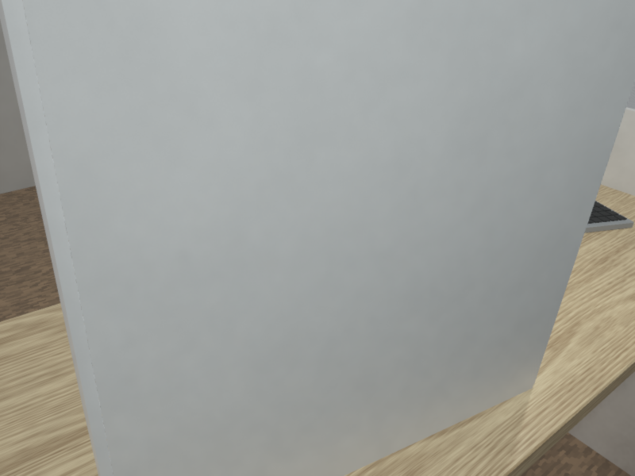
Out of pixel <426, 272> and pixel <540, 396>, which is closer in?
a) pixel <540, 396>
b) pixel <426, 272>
b) pixel <426, 272>
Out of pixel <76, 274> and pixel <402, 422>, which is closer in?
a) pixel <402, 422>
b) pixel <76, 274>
b) pixel <76, 274>
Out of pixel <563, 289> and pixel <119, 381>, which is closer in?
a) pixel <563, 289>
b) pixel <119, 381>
b) pixel <119, 381>
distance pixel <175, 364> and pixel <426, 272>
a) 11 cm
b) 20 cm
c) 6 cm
b) 20 cm
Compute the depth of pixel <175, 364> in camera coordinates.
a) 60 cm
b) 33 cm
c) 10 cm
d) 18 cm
b) 33 cm
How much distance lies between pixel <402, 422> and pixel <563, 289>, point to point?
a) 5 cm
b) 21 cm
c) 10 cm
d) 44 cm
b) 21 cm
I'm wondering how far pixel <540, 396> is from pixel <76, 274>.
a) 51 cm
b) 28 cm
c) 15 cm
a) 51 cm
